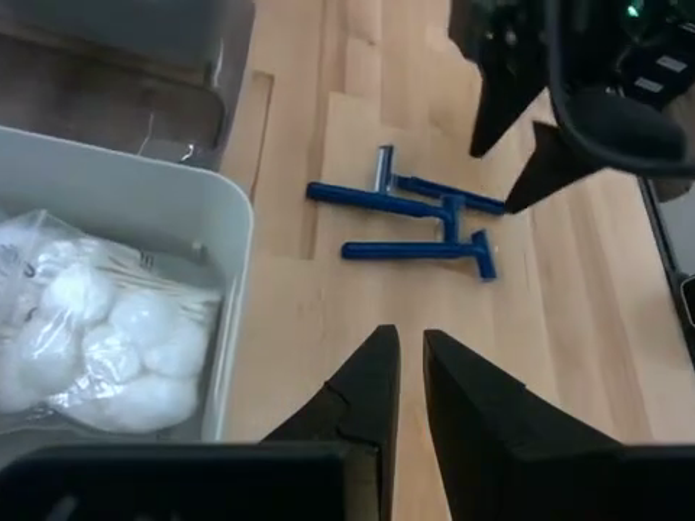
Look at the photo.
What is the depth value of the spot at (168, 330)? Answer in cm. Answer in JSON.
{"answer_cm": 22.1}
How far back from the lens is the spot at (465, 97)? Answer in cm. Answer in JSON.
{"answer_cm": 42.5}
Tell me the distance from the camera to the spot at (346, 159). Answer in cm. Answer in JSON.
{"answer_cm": 35.1}
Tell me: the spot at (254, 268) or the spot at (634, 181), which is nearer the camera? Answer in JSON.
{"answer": "spot at (254, 268)"}
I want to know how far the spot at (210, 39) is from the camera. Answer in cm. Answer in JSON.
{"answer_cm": 31.3}
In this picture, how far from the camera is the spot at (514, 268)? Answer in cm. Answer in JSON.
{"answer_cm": 35.3}
